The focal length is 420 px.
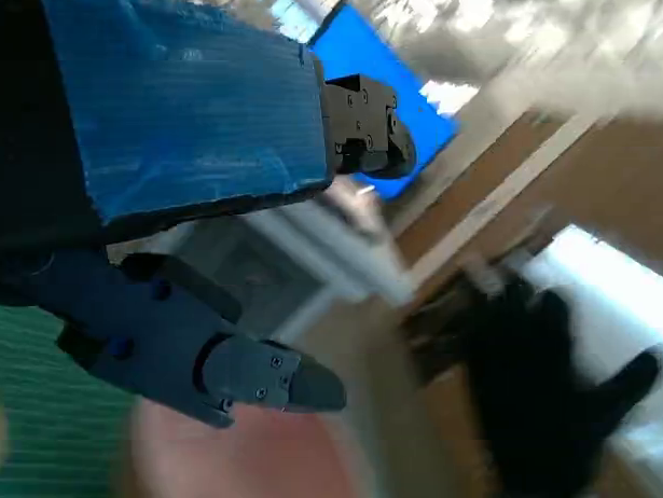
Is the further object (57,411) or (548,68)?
(548,68)

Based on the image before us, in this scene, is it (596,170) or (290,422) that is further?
(596,170)

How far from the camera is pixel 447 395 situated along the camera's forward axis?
268.7 centimetres

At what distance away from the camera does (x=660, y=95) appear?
3178 mm

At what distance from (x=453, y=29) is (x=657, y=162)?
2.494m

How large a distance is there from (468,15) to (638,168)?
2.446 m

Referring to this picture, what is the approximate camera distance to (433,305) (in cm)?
332.2

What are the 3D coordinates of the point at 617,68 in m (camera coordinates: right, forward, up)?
(2.363, 3.480, 1.494)

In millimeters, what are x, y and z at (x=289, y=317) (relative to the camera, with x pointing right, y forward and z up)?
(-145, 1461, -237)

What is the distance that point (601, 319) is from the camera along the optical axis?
8.356 feet

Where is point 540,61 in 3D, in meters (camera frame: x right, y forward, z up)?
(2.050, 4.128, 1.834)

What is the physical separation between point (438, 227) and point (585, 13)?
7.213 ft

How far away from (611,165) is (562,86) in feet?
4.378

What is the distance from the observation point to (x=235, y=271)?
1405 millimetres

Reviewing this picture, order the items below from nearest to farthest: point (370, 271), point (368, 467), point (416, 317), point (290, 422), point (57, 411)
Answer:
point (57, 411) → point (290, 422) → point (370, 271) → point (368, 467) → point (416, 317)

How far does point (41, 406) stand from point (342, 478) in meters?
0.241

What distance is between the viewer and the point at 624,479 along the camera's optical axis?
2059mm

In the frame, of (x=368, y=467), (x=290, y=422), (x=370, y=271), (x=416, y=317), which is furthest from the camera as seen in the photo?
(x=416, y=317)

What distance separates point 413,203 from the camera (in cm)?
506.2

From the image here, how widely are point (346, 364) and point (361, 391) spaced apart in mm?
182

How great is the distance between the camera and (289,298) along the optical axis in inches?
56.53

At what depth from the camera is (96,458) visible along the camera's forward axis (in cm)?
30.5

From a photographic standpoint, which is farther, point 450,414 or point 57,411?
point 450,414
